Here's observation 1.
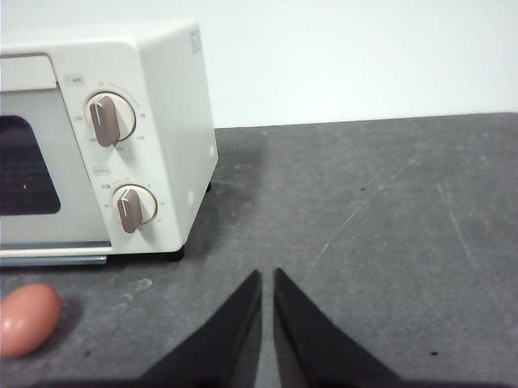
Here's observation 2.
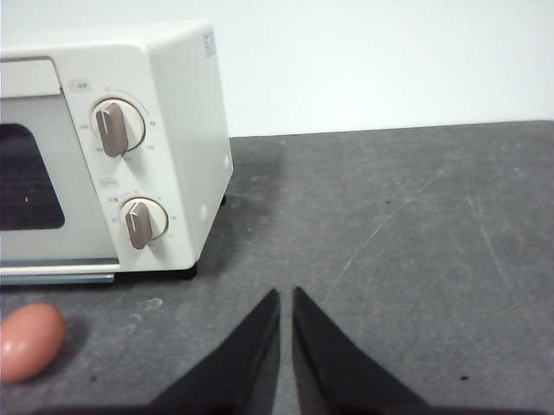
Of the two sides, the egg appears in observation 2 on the left.
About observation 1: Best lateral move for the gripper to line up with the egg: left.
